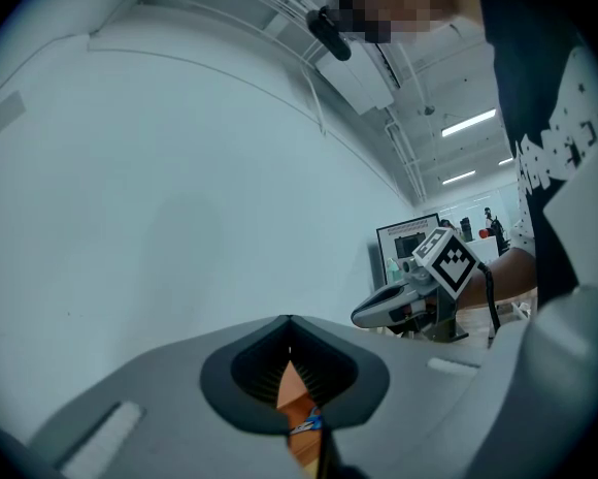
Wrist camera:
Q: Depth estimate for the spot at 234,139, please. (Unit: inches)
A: The spot at 234,139 appears at a camera distance of 20.9 inches.
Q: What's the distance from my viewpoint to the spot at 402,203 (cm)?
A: The distance between the lens and the spot at 402,203 is 287.1 centimeters.
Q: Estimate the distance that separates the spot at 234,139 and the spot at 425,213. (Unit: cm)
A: The estimated distance from the spot at 425,213 to the spot at 234,139 is 606.8 centimeters.
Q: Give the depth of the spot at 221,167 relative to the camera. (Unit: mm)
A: From the viewpoint of this photo, the spot at 221,167 is 474 millimeters away.
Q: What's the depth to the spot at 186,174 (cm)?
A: The estimated depth of the spot at 186,174 from the camera is 38.8 centimeters.
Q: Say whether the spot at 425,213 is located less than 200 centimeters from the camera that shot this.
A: Nope
